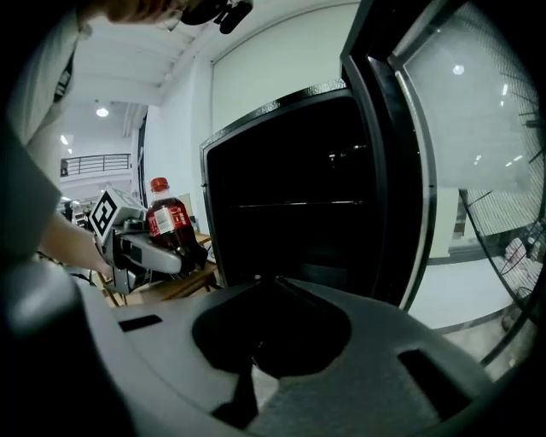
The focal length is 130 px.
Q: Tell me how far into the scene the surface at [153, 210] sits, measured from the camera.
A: 5.7 in
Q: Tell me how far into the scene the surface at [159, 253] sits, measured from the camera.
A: 4.9 in
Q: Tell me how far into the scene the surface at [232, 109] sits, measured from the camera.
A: 34.9 in
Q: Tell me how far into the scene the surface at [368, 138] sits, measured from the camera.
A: 4.9 in
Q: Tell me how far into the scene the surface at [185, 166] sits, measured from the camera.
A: 39.8 in
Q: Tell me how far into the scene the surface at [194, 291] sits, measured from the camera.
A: 37.9 in
